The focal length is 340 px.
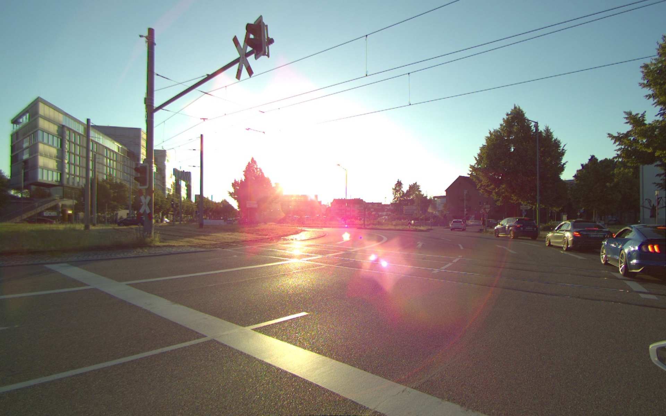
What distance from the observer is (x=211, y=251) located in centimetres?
1209

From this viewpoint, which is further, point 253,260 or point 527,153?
point 527,153

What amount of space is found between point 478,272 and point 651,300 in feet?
10.7

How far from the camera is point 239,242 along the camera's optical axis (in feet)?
51.0

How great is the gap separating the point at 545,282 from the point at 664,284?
2.67 metres

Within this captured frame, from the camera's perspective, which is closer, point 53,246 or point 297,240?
point 53,246

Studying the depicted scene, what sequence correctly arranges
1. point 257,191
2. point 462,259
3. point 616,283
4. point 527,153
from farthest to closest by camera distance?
point 257,191, point 527,153, point 462,259, point 616,283

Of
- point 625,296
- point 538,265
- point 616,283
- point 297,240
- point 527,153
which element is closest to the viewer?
point 625,296

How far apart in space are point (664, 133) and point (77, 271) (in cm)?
2153

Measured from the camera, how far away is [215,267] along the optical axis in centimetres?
860

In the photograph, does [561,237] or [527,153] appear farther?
[527,153]

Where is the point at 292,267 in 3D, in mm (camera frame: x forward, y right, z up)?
(8924, -1121, -1426)

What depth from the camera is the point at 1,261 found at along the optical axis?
890cm

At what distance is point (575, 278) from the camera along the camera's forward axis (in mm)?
8095

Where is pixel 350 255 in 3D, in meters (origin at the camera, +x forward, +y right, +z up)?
(11.24, 0.50, -1.42)

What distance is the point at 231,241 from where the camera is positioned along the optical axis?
1557 cm

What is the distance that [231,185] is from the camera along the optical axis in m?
78.4

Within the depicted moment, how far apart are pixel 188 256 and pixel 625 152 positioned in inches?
862

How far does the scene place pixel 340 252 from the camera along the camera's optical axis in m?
12.4

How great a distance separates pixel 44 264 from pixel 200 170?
24.9m

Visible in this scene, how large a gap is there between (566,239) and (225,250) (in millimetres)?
14911

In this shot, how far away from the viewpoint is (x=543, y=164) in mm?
33238

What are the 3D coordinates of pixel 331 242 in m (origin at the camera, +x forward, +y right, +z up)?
(16.79, -0.18, -1.49)
